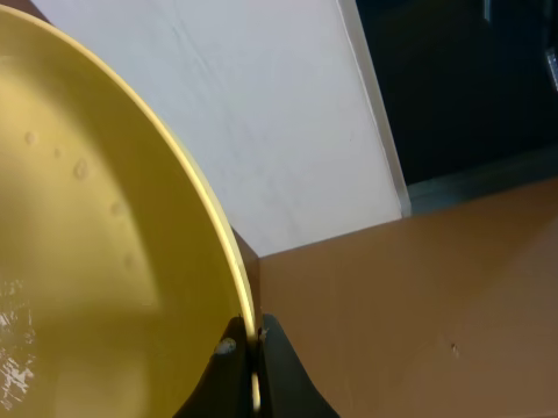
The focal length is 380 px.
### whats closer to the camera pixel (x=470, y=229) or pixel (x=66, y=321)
Pixel (x=66, y=321) is closer.

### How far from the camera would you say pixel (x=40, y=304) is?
It's 0.136 m away.

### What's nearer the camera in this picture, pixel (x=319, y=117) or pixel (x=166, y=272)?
The nearer one is pixel (x=166, y=272).

